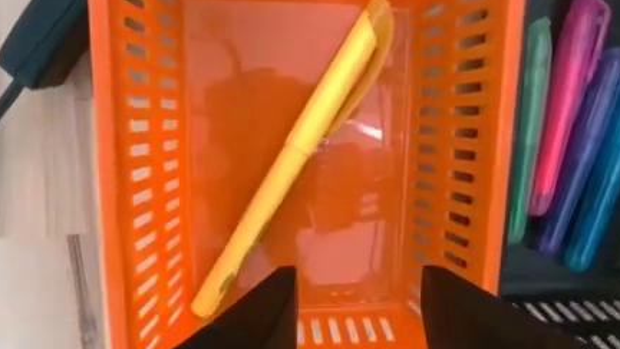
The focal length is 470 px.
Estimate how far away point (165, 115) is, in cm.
15.3
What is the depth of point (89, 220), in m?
0.178
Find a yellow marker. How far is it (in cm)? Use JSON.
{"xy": [296, 151], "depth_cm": 16.8}
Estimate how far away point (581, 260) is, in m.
0.197
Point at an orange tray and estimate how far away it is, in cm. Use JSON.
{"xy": [132, 163], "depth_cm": 13.0}
